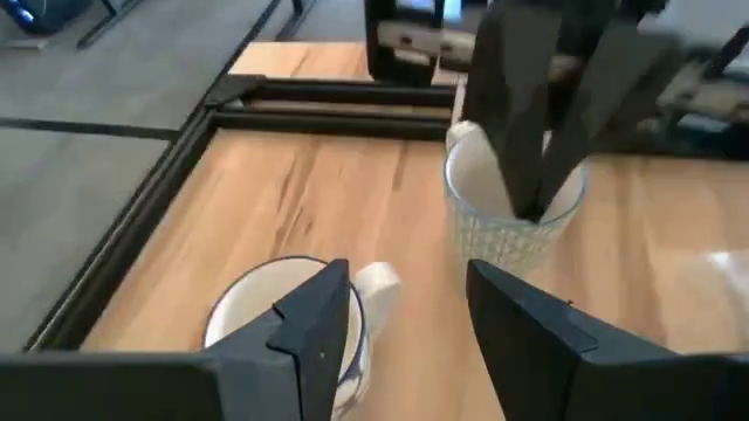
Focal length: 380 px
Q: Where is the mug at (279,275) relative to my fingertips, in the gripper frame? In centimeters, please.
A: The fingertips will meet the mug at (279,275) after a gripper-frame move of 7.1 centimetres left, 6.0 centimetres down and 11.0 centimetres forward.
